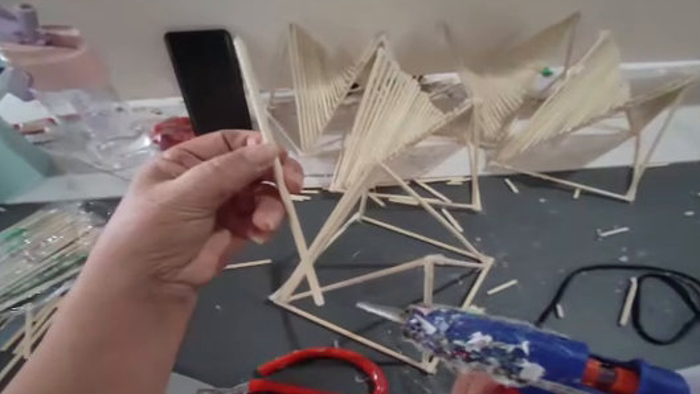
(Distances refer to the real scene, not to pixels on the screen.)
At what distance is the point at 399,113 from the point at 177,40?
0.285 meters

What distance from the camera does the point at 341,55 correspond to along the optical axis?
1.926 feet

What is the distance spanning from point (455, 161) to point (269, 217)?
386 millimetres

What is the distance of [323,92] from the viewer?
0.535 metres

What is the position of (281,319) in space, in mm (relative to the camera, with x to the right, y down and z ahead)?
(-62, 148, 357)

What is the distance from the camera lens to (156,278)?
7.97 inches

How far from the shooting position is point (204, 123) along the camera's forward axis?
0.557 meters

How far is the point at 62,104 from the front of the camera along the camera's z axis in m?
0.462

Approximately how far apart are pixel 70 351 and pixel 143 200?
0.107 metres

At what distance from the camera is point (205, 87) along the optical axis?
1.771ft

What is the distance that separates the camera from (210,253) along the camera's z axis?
22.5cm

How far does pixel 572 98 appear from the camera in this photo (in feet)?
1.581

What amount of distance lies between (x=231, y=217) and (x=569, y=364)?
184mm

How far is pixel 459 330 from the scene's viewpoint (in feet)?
0.517

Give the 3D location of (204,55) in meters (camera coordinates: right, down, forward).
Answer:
(-0.173, -0.214, 0.531)

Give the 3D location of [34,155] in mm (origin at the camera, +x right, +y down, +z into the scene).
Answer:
(-385, -62, 522)
